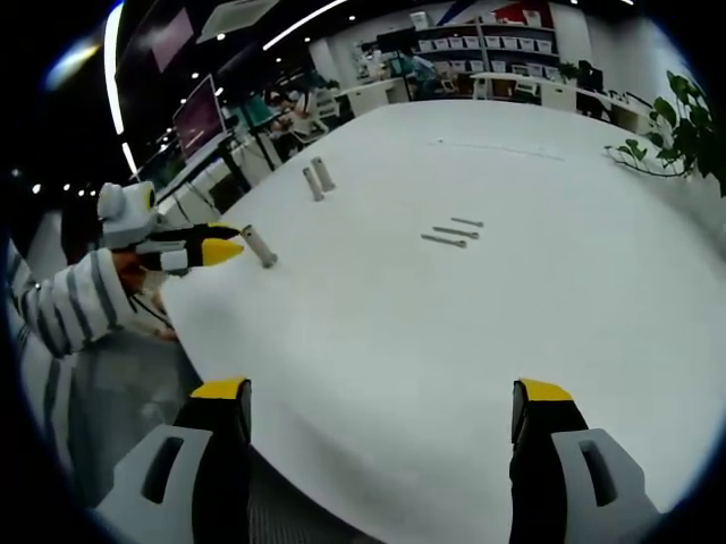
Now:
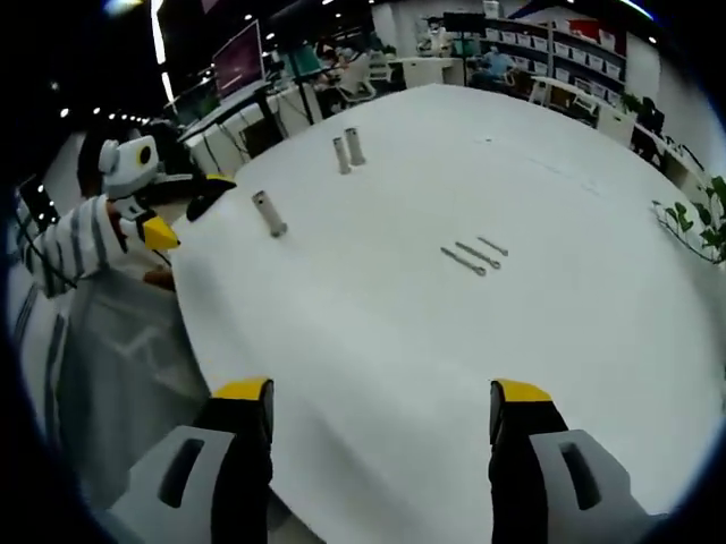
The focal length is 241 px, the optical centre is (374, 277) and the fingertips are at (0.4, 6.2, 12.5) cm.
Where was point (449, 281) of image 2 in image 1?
[435, 259]
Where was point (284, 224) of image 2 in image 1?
[273, 255]
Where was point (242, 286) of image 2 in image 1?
[244, 315]
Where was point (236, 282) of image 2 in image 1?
[238, 313]
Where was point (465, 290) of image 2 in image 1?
[450, 266]
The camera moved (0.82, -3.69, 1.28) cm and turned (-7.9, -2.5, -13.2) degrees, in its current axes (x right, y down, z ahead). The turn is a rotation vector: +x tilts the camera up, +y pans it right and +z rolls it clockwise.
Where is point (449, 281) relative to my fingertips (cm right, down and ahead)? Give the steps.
Match in image 1: (435, 259)
Lens distortion: small
With the camera's turn undone = (435, 259) rotated by (7.9, 2.5, 13.2) degrees = (454, 241)
Shift in y = 241 - 281 = -40 px
Pixels from centre = 241 - 277 = -36 px
Depth = (focal length * move down - pixels from centre * move ahead) / shift = (241 * (-3.69) - (-36) * 1.28) / (-40) = (-889.29 - (-46.08)) / (-40) = -843.21 / (-40) = 21.1 cm
Right of the camera ≈ 6.8 cm
Down from the camera ≈ 0.3 cm
Offset = (right, down, depth) - fingertips = (6.8, 0.3, 21.1) - (0.4, 6.2, 12.5) = (6.4, -5.9, 8.6) cm
Between the fingers? no
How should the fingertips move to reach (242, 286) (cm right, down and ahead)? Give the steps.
Match in image 1: (244, 315)
Lens distortion: significant, but it mostly cancels in the depth
With the camera's turn undone = (244, 315) rotated by (7.9, 2.5, 13.2) degrees = (256, 253)
Shift in y = 253 - 286 = -33 px
Pixels from centre = 253 - 277 = -24 px
Depth = (focal length * move down - pixels from centre * move ahead) / shift = (241 * (-3.69) - (-24) * 1.28) / (-33) = (-889.29 - (-30.72)) / (-33) = -858.57 / (-33) = 26.0 cm
Right of the camera ≈ -15.9 cm
Down from the camera ≈ 1.0 cm
Offset = (right, down, depth) - fingertips = (-15.9, 1.0, 26.0) - (0.4, 6.2, 12.5) = (-16.3, -5.2, 13.5) cm
Between the fingers? no
